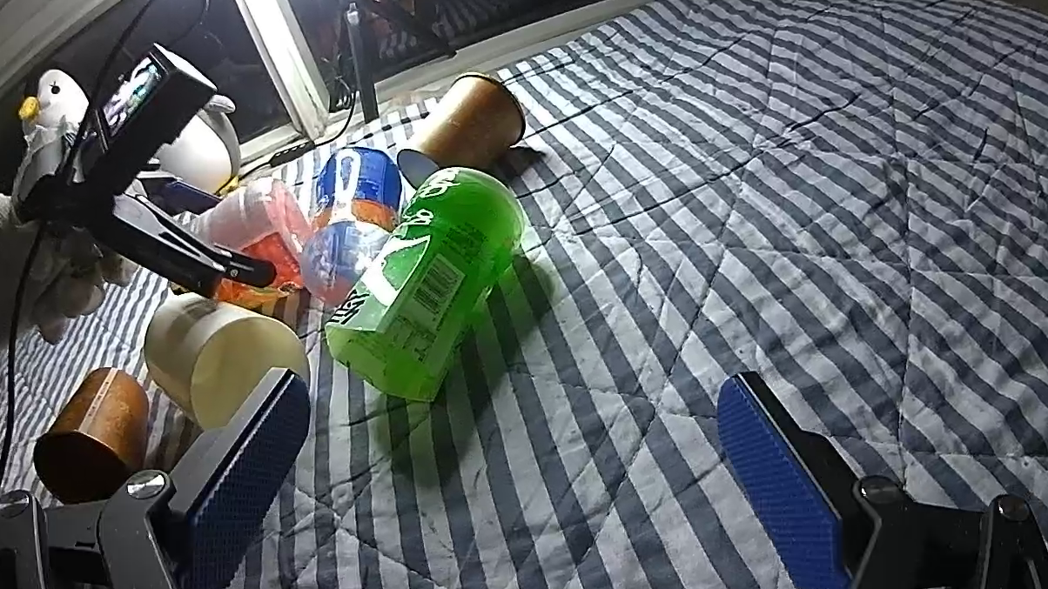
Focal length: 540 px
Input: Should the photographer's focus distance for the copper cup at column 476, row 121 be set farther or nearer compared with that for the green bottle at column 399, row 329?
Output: Farther.
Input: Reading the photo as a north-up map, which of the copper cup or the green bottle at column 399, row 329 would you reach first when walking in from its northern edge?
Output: The copper cup.
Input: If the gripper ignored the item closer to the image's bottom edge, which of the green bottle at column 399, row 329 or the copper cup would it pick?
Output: The copper cup.
